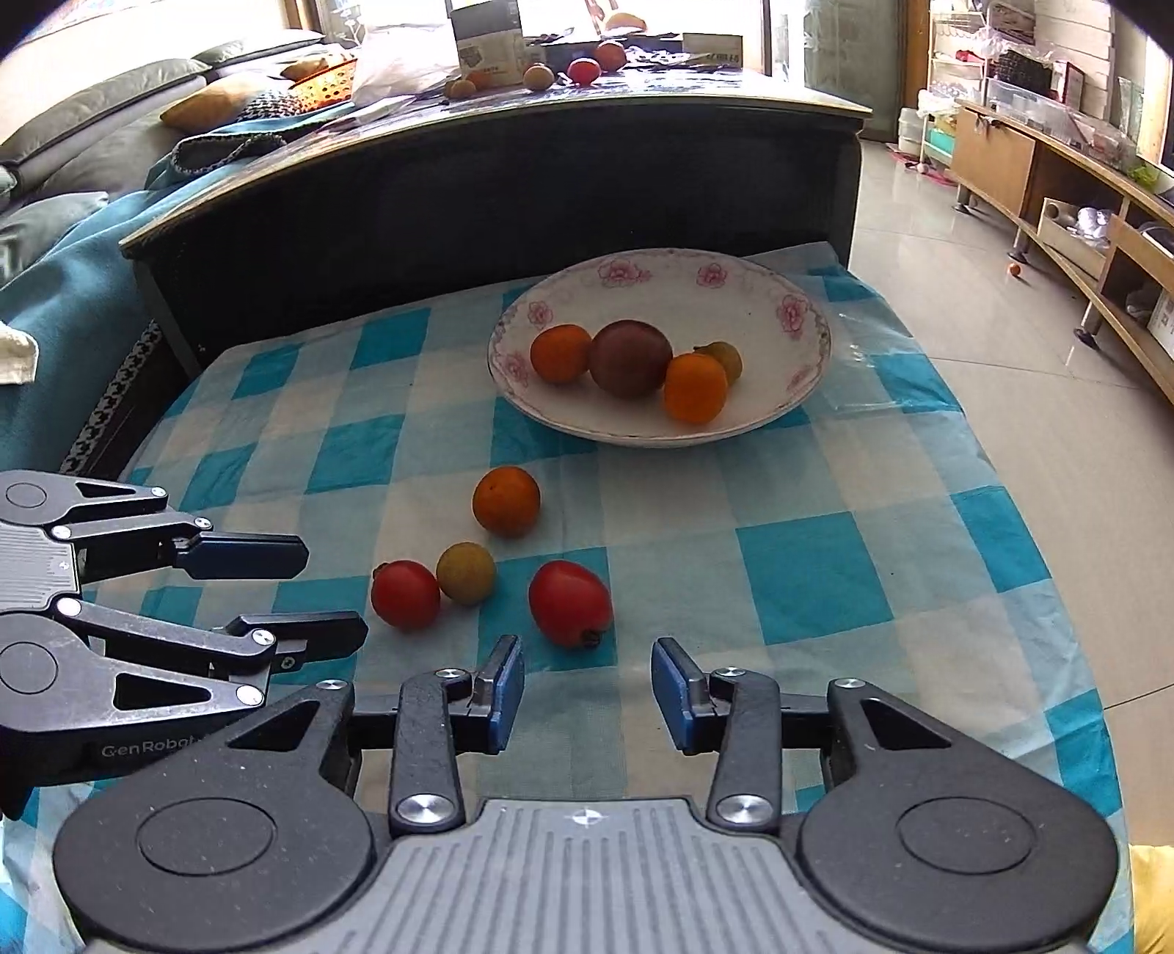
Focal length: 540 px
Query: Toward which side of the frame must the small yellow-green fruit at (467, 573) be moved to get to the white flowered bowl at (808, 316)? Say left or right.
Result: right
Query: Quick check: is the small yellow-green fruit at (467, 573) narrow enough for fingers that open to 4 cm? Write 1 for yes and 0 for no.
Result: 1
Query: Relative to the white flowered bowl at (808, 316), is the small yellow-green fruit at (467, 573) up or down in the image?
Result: down
